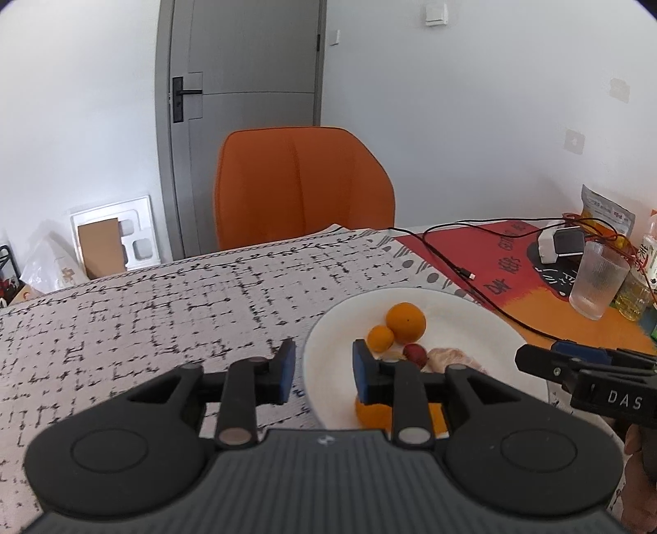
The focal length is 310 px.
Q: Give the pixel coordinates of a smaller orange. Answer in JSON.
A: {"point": [380, 338]}
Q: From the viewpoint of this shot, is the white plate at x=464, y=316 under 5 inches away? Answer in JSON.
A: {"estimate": false}
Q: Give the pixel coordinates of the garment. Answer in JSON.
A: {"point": null}
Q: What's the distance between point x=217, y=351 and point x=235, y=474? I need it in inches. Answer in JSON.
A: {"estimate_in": 9.1}
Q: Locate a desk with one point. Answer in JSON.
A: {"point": [164, 312]}
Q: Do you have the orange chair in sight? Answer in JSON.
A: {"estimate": true}
